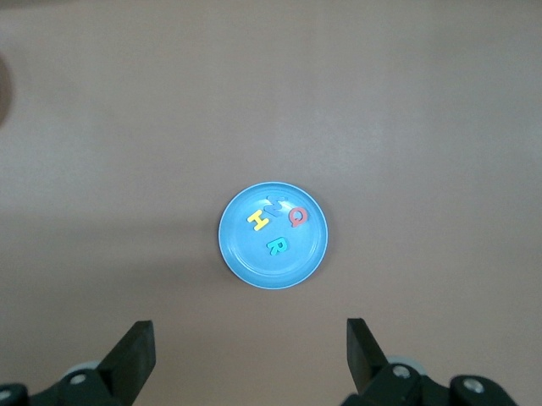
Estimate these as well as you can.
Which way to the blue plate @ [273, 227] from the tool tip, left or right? Right, no doubt.
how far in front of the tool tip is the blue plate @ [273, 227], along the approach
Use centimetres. 44.7 cm or so.
